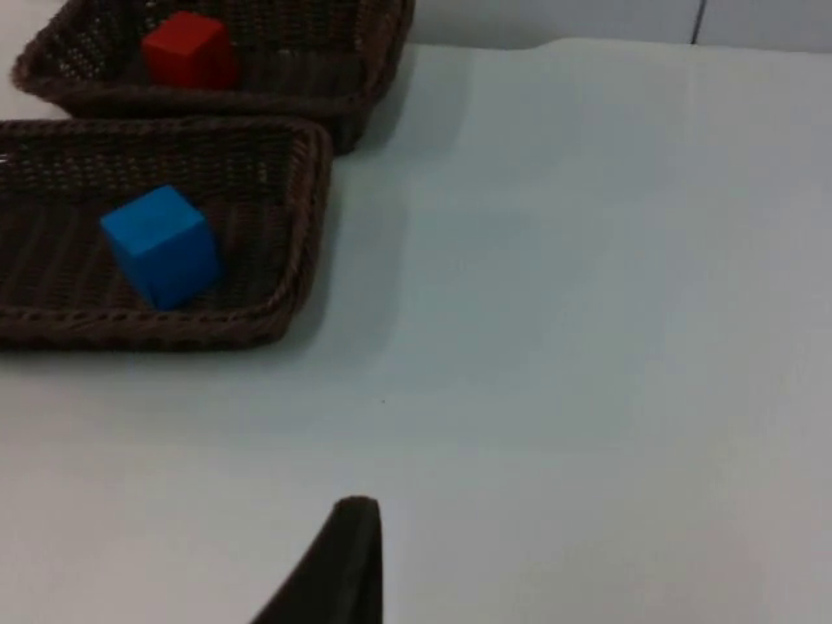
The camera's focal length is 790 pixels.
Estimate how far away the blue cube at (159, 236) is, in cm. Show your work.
True size ≈ 7.1 cm
Edge pixels: (139, 197), (190, 298)
Size in the image = √((190 - 139)² + (298 - 197)²) = 113 px
Distance = focal length × true size / size in the image = 790 × 7.1 / 113 = 49.6 cm
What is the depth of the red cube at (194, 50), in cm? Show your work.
True size ≈ 6.9 cm
Edge pixels: (142, 50), (232, 50)
Size in the image = 232 - 142 = 90 px
Distance = focal length × true size / size in the image = 790 × 6.9 / 90 = 60.6 cm
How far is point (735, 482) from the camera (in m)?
0.43
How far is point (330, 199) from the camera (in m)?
0.60
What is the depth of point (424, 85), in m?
0.70
